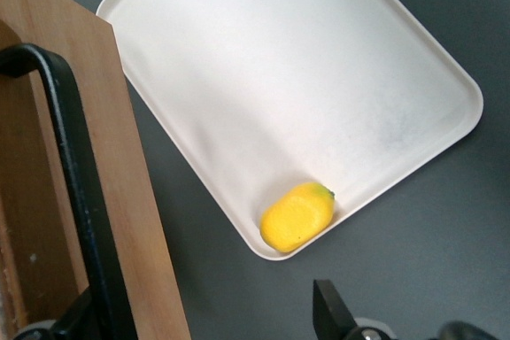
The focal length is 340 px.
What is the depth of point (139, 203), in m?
0.210
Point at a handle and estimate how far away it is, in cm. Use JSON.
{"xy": [19, 59], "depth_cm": 13.6}
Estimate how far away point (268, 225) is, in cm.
33.6
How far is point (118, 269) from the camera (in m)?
0.126
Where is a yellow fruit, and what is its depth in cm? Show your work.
Pixel: (302, 212)
Opposite edges: (266, 242), (329, 191)
Apparent size = sqrt((329 - 266)^2 + (242 - 191)^2) = 81 px
Actual size: about 7.9 cm
Distance = focal length * actual size / apparent size = 340 * 7.9 / 81 = 33.2 cm
